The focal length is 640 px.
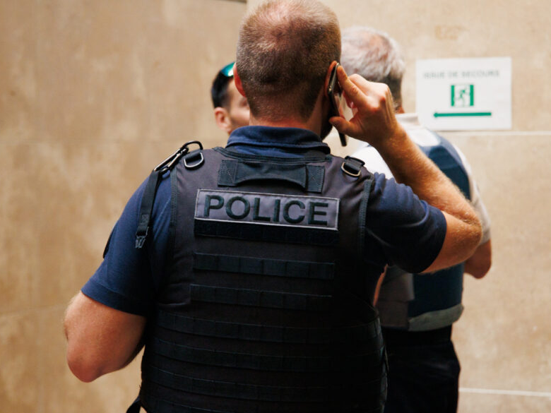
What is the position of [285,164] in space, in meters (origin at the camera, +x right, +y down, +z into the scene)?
(0.02, -0.07, 1.10)

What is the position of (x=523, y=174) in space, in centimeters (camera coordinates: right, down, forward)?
(109, -14, 283)

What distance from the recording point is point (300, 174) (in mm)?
1086

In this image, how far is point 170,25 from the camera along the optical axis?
120 inches

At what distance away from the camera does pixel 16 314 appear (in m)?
2.53

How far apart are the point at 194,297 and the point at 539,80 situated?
2242mm

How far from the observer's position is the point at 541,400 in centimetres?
286

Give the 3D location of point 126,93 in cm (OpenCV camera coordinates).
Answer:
(-67, -51, 288)

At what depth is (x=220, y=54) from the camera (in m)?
3.27

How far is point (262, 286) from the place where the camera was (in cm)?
107

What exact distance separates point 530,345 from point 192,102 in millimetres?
1930

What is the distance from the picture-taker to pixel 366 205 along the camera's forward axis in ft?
3.51

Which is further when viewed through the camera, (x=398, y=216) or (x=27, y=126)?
(x=27, y=126)

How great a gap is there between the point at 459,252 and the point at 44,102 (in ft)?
6.47

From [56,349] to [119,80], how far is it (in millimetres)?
1189

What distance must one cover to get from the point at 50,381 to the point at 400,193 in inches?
81.7

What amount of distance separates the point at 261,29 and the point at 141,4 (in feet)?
6.58

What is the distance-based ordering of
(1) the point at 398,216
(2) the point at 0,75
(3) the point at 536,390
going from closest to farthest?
(1) the point at 398,216, (2) the point at 0,75, (3) the point at 536,390

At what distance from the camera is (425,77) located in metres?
2.86

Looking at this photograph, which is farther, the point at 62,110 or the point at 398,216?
the point at 62,110

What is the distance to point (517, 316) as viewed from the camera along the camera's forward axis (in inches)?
113

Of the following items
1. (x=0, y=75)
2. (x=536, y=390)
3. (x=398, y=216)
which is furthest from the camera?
(x=536, y=390)

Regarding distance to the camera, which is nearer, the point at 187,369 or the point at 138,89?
the point at 187,369
